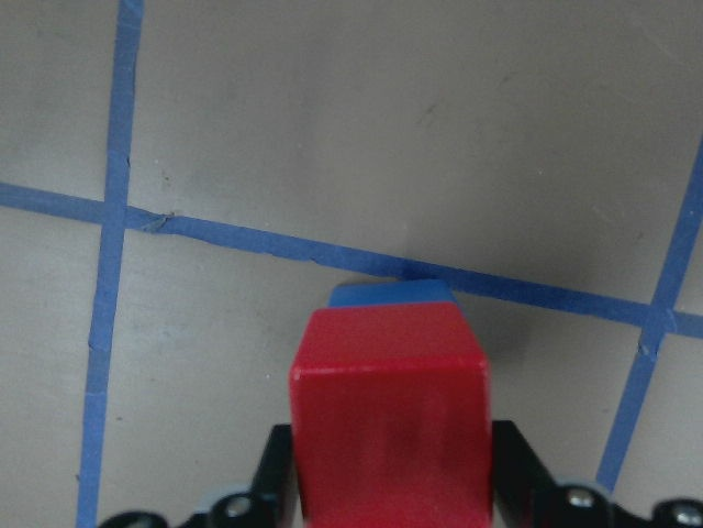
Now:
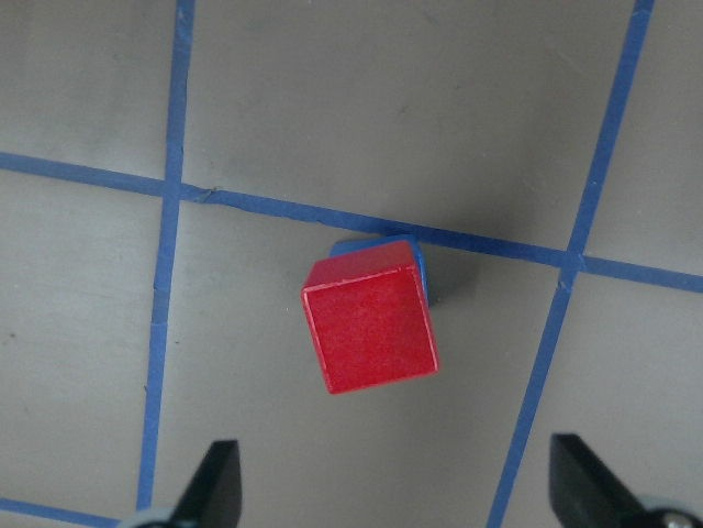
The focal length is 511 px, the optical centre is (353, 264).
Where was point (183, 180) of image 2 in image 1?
[130, 202]
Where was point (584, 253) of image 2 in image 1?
[675, 308]
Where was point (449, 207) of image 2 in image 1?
[491, 243]
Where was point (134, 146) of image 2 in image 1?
[64, 155]
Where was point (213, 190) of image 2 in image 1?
[169, 216]
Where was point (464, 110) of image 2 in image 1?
[513, 111]
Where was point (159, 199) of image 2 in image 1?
[97, 227]
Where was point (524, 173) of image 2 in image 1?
[595, 197]
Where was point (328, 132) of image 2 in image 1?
[327, 139]
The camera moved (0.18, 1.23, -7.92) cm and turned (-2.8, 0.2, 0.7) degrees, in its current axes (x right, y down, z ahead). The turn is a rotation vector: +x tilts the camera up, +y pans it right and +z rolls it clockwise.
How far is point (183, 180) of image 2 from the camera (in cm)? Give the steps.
In image 1: (130, 202)
Lens distortion: small
With the camera's turn undone = (130, 202) rotated by (2.8, -0.2, -0.7) degrees = (125, 179)
Disparity in x = 125 - 183 = -58 px
Pixels from centre = 125 - 353 = -228 px
Depth = (focal length * move right - pixels from centre * move ahead) / disparity = (511 * 0.18 - (-228) * (-7.92)) / (-58) = (91.98 - 1805.76) / (-58) = -1713.78 / (-58) = 29.5 cm
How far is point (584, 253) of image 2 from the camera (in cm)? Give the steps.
In image 1: (675, 308)
Lens distortion: small
With the camera's turn undone = (675, 308) rotated by (2.8, -0.2, -0.7) degrees = (672, 279)
Disparity in x = 672 - 584 = 88 px
Pixels from centre = 672 - 353 = 319 px
Depth = (focal length * move right - pixels from centre * move ahead) / disparity = (511 * 0.18 - 319 * (-7.92)) / 88 = (91.98 - (-2526.48)) / 88 = 2618.46 / 88 = 29.8 cm
